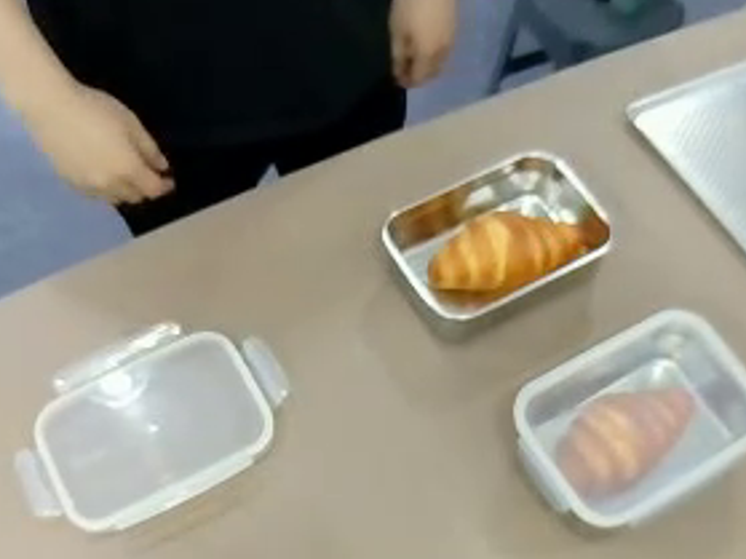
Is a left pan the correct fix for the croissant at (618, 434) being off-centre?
no
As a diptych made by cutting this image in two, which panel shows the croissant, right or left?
right
